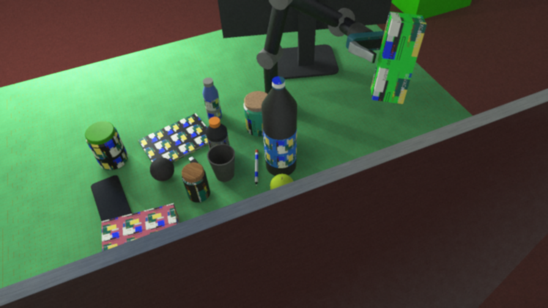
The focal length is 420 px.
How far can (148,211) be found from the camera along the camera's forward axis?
1041mm

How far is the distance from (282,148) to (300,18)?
0.49 meters

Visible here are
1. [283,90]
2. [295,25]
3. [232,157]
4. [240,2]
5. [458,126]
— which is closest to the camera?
[458,126]

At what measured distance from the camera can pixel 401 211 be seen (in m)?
0.66

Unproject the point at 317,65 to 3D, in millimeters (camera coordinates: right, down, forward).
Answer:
(152, -311, 1473)

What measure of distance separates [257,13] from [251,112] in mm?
354

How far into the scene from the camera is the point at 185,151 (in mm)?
1233

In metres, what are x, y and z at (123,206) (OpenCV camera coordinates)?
(-0.403, 0.141, 1.118)

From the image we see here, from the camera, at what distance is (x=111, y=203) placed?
1.12 meters

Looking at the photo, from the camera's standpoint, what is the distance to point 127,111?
1.37m

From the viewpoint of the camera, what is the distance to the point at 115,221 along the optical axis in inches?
40.39

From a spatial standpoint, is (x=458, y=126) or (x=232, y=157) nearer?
(x=458, y=126)

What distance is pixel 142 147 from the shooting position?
4.141 ft

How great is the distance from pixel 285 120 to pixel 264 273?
0.47m

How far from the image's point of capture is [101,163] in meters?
1.18

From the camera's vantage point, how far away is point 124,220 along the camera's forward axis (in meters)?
1.03

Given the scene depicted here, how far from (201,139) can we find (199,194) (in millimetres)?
228

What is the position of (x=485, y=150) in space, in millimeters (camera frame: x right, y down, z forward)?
(315, -6, 624)

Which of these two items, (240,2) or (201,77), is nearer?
(240,2)

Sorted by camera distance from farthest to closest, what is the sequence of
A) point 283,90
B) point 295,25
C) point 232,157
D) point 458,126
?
point 295,25, point 232,157, point 283,90, point 458,126

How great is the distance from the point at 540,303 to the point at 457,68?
1467mm

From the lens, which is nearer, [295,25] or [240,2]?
[240,2]

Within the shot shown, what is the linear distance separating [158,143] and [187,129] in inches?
3.78
